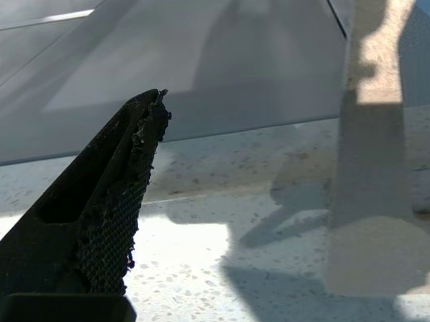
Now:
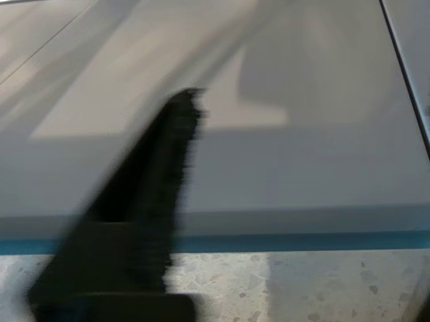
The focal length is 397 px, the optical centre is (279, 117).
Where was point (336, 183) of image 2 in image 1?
[293, 109]
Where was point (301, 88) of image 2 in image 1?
[263, 61]
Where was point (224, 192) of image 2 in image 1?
[209, 123]
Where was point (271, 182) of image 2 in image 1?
[244, 114]
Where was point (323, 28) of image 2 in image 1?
[278, 25]
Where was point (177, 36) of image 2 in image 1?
[157, 39]
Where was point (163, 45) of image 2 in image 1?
[146, 46]
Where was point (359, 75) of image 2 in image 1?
[308, 49]
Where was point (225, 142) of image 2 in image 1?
[207, 97]
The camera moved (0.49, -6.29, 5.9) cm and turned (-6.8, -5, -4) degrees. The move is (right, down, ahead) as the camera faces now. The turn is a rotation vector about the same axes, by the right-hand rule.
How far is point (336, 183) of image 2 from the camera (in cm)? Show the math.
In image 1: (293, 109)
Lens distortion: small
Without the rotation = (293, 109) rotated by (6.8, 5, 4) degrees = (330, 64)
Disparity in y = 64 - 183 = -119 px
Pixels from centre = 64 - 117 = -53 px
Depth = (focal length × move down - pixels from centre × move ahead) / disparity = (397 × (-6.29) - (-53) × 5.9) / (-119) = (-2497.13 - (-312.7)) / (-119) = -2184.43 / (-119) = 18.4 cm
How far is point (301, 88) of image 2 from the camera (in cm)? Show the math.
In image 1: (263, 61)
Lens distortion: small
Without the rotation = (263, 61) rotated by (6.8, 5, 4) degrees = (303, 12)
Disparity in y = 12 - 88 = -76 px
Pixels from centre = 12 - 117 = -105 px
Depth = (focal length × move down - pixels from centre × move ahead) / disparity = (397 × (-6.29) - (-105) × 5.9) / (-76) = (-2497.13 - (-619.5)) / (-76) = -1877.63 / (-76) = 24.7 cm
